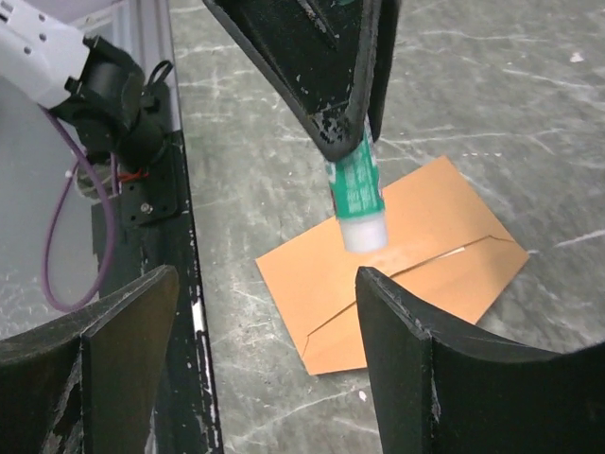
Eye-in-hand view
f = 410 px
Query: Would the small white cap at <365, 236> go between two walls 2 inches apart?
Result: yes
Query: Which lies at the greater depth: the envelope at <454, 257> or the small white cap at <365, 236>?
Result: the envelope
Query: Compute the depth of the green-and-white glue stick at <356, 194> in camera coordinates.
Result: about 5.9 inches
